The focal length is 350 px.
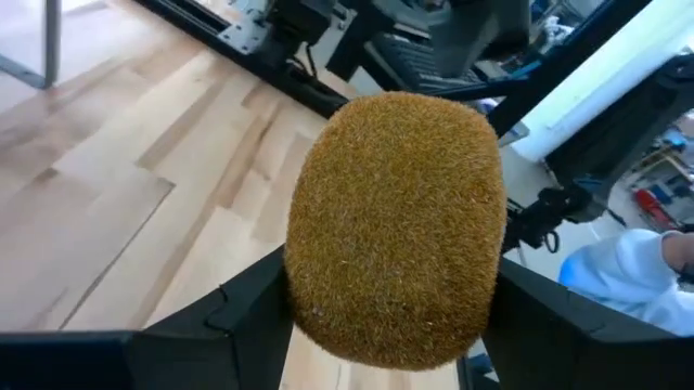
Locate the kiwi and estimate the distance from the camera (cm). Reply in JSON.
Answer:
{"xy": [396, 226], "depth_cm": 7.5}

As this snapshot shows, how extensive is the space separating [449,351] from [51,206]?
0.32m

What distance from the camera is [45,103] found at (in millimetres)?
324

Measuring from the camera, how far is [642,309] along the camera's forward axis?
0.58 metres

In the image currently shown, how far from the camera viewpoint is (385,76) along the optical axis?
0.77 m

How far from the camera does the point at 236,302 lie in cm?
6.8

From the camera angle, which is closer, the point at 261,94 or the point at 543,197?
the point at 261,94

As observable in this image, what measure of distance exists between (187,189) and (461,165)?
0.33 meters

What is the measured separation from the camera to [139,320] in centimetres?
25.6

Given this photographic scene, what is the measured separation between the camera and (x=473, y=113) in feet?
0.27

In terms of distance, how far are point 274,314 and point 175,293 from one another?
9.50 inches

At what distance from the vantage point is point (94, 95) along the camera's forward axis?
360 mm

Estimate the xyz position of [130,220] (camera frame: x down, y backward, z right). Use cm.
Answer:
(1.9, -29.9, -18.8)

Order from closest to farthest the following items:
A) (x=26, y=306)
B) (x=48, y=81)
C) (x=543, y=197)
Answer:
1. (x=26, y=306)
2. (x=48, y=81)
3. (x=543, y=197)

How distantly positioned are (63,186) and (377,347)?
1.056 feet

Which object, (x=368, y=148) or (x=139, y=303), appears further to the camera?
(x=139, y=303)

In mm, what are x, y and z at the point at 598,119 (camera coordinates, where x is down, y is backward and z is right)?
(-855, -3782, 2699)

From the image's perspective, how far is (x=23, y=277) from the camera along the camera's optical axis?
0.23 metres
